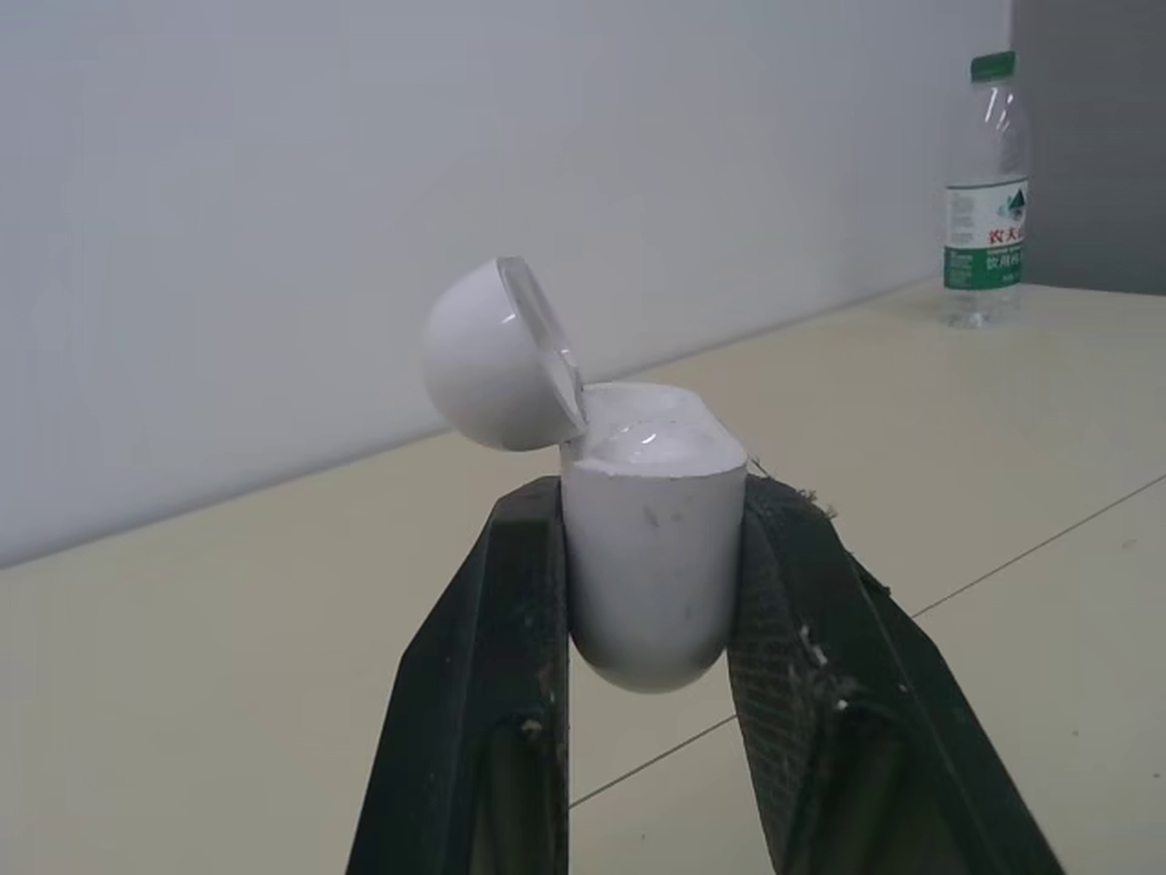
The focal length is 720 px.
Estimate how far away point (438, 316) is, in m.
0.074
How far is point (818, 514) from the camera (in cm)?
7.8
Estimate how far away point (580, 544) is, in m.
0.078
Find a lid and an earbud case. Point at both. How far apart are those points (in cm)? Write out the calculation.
Lid: pixel (498, 358), depth ≈ 7.1 cm
Earbud case: pixel (653, 547), depth ≈ 7.4 cm
Offset across the image ≈ 2.5 cm
Depth offset = 7.4 - 7.1 = 0.3 cm
Distance = √(offset across the image² + depth offset²) = √(2.5² + 0.3²) = 2.5 cm
